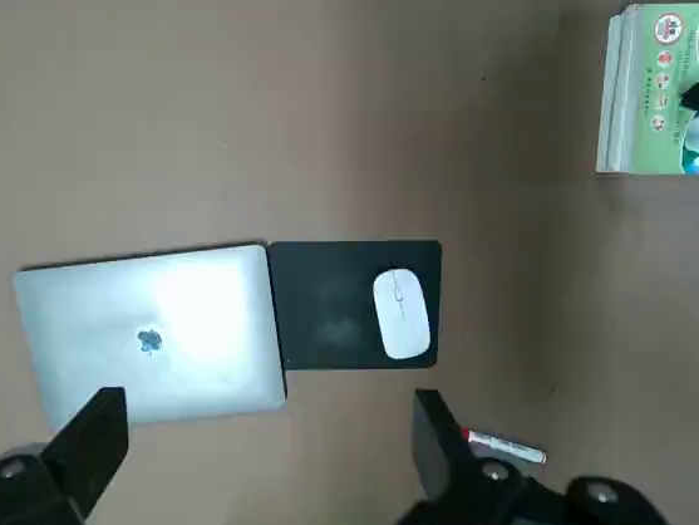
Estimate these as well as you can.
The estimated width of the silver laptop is 0.21 meters.
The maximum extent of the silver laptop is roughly 0.30 meters.
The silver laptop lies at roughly 0.59 meters from the camera.
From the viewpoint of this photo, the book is 0.52 meters away.
